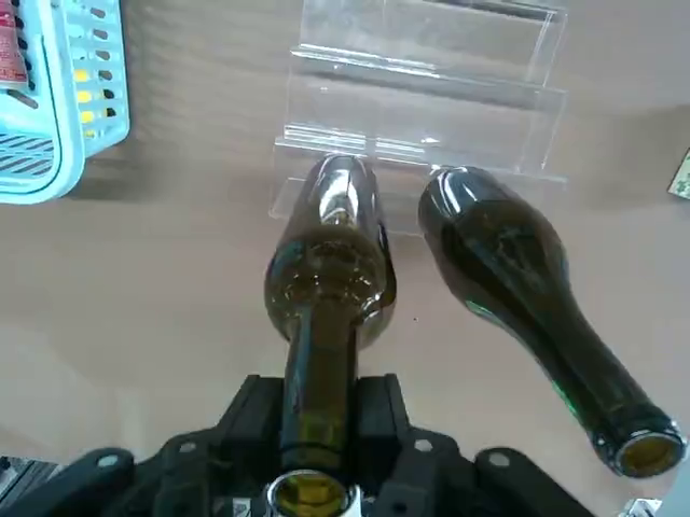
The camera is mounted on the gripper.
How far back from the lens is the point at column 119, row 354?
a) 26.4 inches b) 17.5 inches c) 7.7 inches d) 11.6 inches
a)
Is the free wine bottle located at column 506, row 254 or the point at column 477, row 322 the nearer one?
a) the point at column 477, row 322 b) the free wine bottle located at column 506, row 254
b)
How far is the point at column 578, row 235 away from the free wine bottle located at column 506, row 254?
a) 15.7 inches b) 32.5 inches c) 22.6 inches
a)
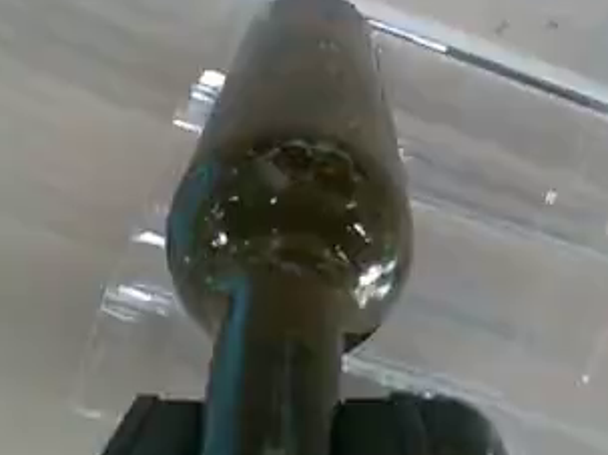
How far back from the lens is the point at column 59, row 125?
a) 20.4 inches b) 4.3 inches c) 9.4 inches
a)
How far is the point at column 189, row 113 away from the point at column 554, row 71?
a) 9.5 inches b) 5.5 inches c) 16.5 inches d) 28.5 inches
a)
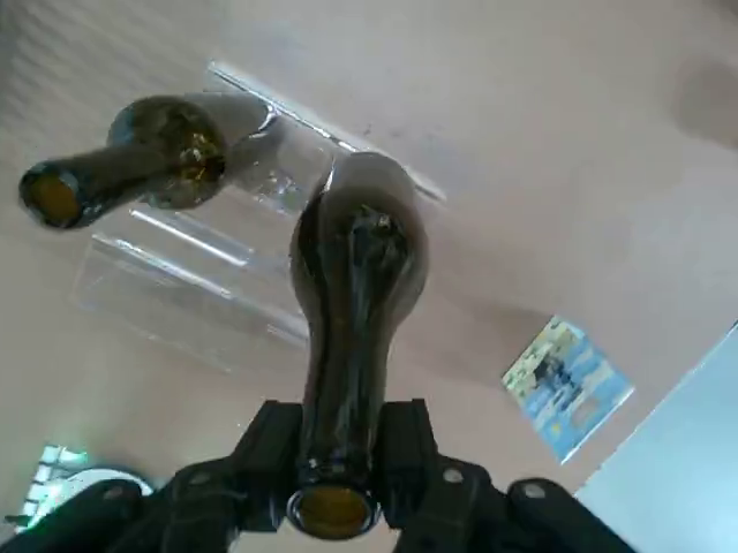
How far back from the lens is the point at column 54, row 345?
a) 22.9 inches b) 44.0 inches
a)
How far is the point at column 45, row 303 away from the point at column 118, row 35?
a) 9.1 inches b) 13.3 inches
b)
